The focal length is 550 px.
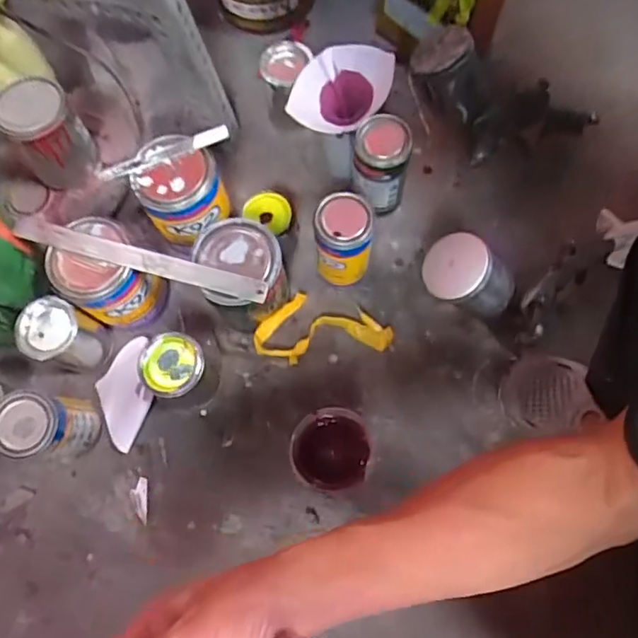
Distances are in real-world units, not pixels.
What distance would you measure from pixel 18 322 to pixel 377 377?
1.422ft

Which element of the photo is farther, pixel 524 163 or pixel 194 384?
pixel 524 163

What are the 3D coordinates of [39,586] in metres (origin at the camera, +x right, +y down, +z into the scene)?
(-0.331, 0.317, 0.646)

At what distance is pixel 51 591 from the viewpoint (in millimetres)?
642

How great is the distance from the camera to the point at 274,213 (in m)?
0.696

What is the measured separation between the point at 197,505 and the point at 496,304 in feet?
1.410

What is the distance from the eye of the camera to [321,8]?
74.9 cm

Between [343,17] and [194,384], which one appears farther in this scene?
[343,17]

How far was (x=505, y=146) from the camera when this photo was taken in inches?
28.58

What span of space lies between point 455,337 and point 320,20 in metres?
0.481

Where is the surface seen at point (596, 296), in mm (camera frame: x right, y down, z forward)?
(336, -27, 661)

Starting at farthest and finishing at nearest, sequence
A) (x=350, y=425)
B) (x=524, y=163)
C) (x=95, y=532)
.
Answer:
(x=524, y=163), (x=95, y=532), (x=350, y=425)

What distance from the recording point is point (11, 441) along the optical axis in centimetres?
57.0

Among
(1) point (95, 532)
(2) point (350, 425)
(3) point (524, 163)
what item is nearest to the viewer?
(2) point (350, 425)

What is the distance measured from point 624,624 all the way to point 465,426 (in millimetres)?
263

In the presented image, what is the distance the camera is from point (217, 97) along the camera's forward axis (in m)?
0.707

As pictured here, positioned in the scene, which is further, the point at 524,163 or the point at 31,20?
the point at 524,163

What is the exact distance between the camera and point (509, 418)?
67.0 centimetres

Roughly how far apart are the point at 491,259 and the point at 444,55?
250 mm

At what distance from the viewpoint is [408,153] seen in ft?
2.062

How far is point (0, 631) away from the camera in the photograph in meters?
0.626

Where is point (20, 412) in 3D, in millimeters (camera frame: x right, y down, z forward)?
(-315, 98, 576)

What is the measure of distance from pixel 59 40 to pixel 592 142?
2.413ft
